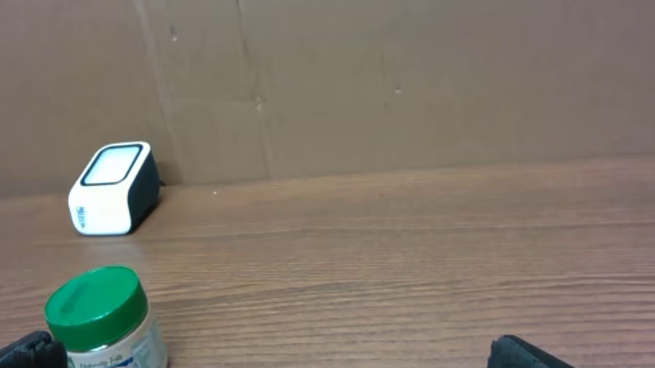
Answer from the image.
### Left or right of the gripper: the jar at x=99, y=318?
left

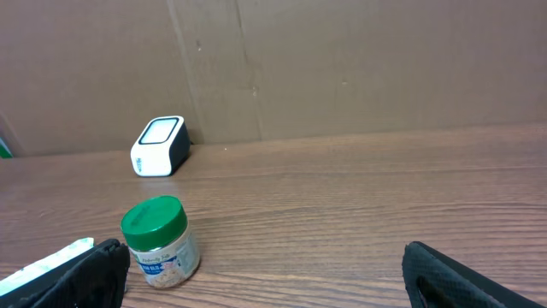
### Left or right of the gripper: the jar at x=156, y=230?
left

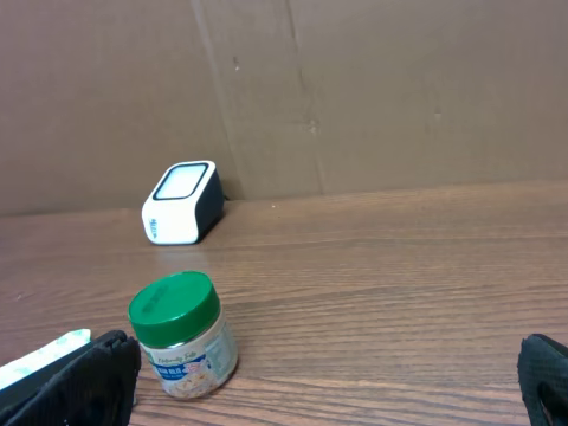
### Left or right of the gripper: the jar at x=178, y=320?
left

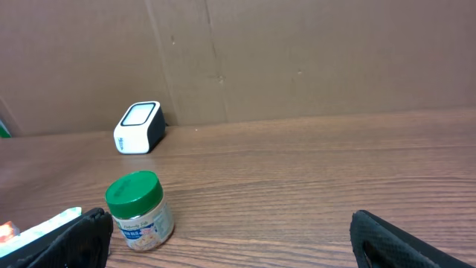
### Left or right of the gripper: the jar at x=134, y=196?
left

